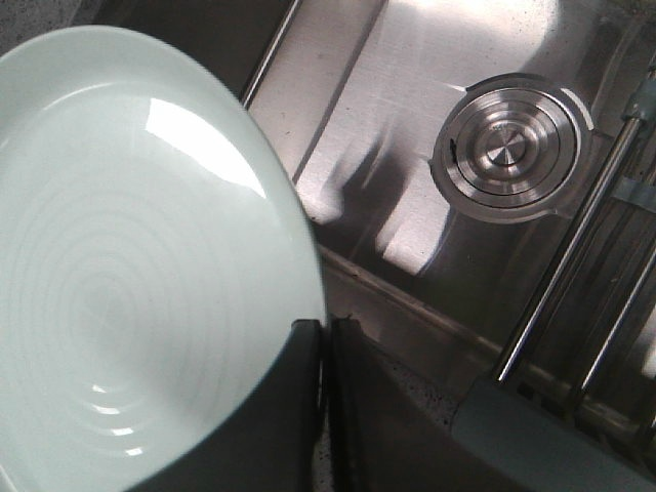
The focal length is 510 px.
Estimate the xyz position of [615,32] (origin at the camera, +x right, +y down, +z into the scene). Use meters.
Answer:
(0.248, -0.165, 0.435)

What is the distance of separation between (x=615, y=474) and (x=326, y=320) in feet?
0.496

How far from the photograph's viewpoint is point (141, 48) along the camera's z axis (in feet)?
0.531

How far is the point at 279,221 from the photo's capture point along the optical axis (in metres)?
0.155

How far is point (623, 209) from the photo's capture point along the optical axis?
40.9 cm

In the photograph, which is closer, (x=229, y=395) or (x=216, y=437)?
(x=216, y=437)

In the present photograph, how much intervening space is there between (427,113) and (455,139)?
3.9 centimetres

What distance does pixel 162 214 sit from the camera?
0.172 meters

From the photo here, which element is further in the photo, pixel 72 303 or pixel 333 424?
pixel 72 303

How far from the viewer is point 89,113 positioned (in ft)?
0.609

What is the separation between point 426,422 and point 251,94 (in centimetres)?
53.1

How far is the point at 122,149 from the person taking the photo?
180mm

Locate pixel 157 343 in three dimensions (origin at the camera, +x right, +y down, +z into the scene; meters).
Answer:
(-0.055, 0.039, 0.170)

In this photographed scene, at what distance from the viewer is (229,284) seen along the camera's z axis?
16.1 cm

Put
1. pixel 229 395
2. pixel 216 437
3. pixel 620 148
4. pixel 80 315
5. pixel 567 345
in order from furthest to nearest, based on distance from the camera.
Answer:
pixel 567 345
pixel 620 148
pixel 80 315
pixel 229 395
pixel 216 437

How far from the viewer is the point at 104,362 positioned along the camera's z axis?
0.583 feet

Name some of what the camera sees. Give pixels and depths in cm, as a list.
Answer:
- plate (133, 257): 17.6 cm
- drain (507, 149): 45.7 cm
